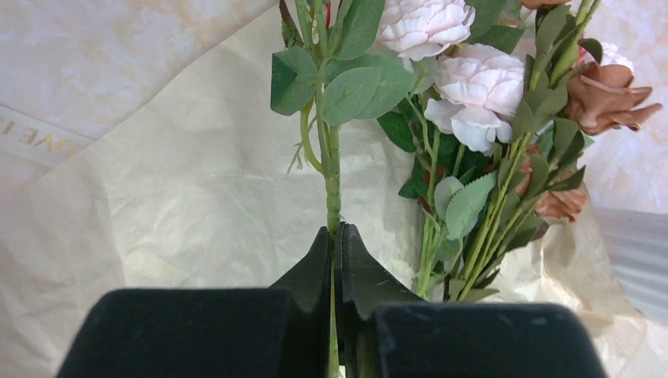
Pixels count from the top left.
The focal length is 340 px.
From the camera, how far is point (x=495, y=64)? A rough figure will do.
Roughly 20cm from the viewpoint.
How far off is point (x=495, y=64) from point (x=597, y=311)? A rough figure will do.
Estimated: 26cm.
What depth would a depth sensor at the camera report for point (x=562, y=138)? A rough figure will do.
I'd say 21cm.
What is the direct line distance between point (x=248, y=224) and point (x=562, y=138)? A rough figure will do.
Straight line: 21cm.
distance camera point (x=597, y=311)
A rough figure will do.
Looks like 31cm.
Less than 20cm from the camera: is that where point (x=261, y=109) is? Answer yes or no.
No.
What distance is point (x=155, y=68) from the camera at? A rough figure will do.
That's 22cm.
